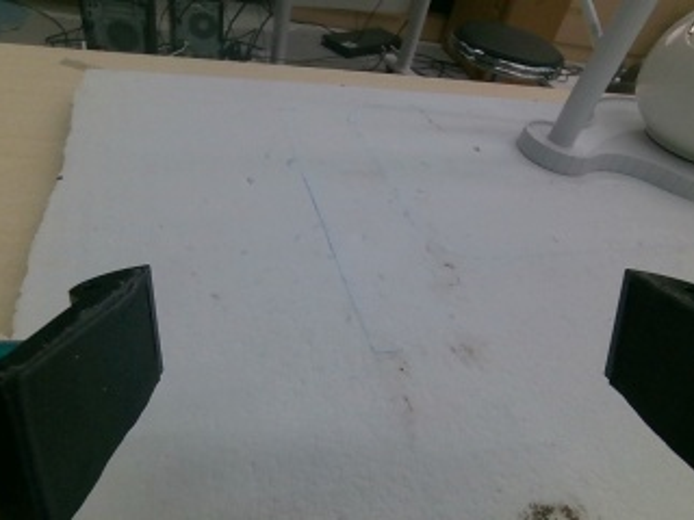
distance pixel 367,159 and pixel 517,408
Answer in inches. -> It's about 7.3 in.
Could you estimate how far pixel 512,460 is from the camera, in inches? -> Somewhere near 7.0 in.
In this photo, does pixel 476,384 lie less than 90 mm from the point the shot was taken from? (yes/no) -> No
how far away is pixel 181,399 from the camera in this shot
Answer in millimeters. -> 168 mm.
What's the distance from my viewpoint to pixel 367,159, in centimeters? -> It's roughly 31.5 cm from the lens.
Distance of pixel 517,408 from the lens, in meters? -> Roughly 0.196 m.
